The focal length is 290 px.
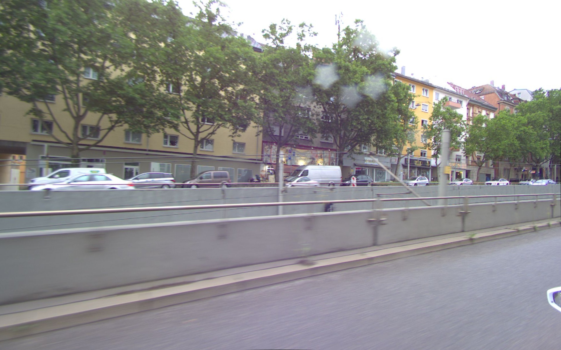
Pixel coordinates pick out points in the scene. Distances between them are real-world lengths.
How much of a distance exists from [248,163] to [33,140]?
830 inches

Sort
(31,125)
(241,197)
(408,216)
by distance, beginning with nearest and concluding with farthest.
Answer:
(408,216), (241,197), (31,125)

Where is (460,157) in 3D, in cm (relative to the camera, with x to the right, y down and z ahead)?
(3660, -401, 5932)

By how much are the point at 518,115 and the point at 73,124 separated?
68.9 metres

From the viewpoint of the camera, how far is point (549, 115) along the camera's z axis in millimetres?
58638

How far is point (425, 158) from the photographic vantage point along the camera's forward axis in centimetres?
5379

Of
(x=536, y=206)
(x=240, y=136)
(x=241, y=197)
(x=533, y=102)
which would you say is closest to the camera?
(x=536, y=206)

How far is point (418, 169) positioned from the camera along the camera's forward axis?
53.0m

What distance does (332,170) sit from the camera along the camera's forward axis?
1264 inches

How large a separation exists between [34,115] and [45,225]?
22.8 meters

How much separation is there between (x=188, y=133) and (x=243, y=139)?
22.1 feet

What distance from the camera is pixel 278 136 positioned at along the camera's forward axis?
32971 millimetres

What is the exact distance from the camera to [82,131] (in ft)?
93.6

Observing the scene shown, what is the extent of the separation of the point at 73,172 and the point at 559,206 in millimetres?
27998

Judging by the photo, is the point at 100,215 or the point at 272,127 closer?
the point at 100,215

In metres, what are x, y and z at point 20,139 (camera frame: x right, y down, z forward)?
(-23.70, -3.25, 26.04)

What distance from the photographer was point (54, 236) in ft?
33.9

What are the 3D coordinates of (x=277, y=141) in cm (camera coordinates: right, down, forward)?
(-60, -389, 3305)

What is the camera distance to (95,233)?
10983 mm

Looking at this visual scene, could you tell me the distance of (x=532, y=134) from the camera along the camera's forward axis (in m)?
56.0

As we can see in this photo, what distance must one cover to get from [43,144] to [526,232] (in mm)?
28844

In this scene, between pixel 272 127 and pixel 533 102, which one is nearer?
pixel 272 127
